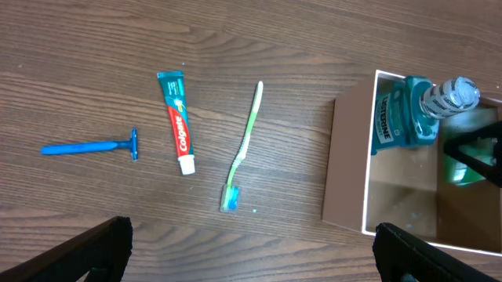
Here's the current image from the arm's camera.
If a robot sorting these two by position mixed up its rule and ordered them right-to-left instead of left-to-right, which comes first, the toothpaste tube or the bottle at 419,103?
the bottle
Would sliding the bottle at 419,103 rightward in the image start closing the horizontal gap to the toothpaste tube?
no
